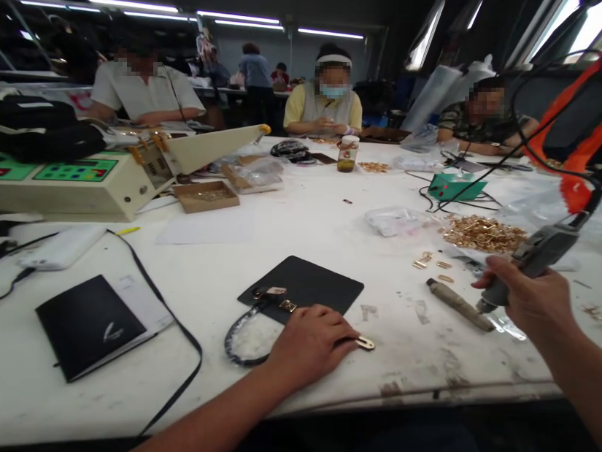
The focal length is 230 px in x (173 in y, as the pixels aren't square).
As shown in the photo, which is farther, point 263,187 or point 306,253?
point 263,187

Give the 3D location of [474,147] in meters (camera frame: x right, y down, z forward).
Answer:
(1.175, -0.708, 1.445)

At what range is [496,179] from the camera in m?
1.05

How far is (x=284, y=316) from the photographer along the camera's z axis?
0.41 m

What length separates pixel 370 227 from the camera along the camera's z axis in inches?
24.06

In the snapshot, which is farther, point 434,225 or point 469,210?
point 469,210

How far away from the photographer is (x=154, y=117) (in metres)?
1.40

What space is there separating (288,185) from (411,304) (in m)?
0.64

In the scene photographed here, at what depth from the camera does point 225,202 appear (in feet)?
2.39

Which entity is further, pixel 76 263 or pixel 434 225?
pixel 434 225

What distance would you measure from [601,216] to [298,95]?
63.72 inches

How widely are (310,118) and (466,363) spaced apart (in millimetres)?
1636

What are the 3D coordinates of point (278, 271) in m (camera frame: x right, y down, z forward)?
(-0.044, 0.129, 0.489)

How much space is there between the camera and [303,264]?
502 mm

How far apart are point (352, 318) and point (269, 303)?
153 mm

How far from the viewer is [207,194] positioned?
787 mm

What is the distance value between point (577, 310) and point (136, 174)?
1.10 meters

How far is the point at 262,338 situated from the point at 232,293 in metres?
0.12

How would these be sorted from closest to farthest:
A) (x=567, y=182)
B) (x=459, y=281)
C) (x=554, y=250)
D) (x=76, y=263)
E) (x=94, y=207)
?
(x=554, y=250)
(x=567, y=182)
(x=459, y=281)
(x=76, y=263)
(x=94, y=207)

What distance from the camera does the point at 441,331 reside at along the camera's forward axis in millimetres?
363

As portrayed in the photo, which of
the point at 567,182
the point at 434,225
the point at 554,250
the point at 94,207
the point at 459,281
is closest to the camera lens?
the point at 554,250

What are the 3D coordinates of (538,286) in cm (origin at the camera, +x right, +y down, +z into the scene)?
(28.6, 9.8, 24.3)

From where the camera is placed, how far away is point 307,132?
5.000 ft
